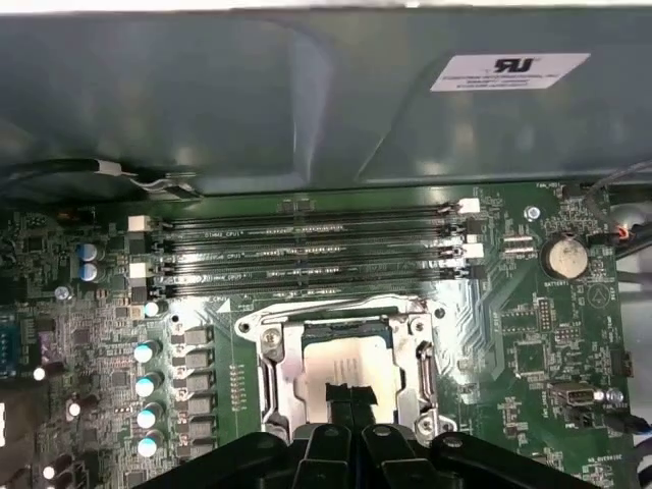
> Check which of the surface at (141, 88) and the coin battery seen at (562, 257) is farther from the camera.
The coin battery seen at (562, 257).
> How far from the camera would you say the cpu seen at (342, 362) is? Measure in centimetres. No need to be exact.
19 cm.
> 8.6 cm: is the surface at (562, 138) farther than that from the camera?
Yes.
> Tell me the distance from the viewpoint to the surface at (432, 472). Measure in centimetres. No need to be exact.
9 cm.
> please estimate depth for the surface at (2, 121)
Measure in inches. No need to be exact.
4 in.
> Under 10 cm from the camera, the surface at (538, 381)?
No.
